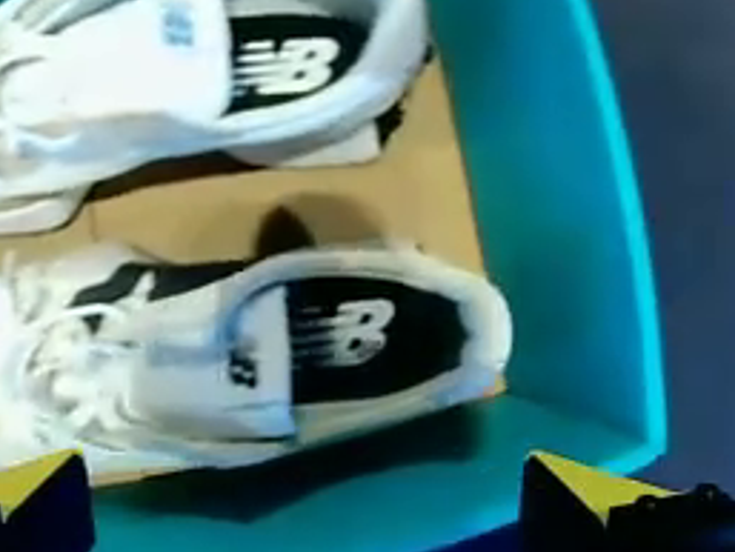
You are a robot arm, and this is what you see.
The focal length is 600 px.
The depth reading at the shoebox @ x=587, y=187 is 23cm.
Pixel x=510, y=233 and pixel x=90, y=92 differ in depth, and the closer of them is pixel x=90, y=92.
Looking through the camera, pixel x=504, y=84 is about 28cm away.
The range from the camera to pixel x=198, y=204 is 31cm.
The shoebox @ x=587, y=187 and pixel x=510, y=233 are 8cm apart.
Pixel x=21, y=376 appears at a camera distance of 21cm.
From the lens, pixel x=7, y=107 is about 20cm away.
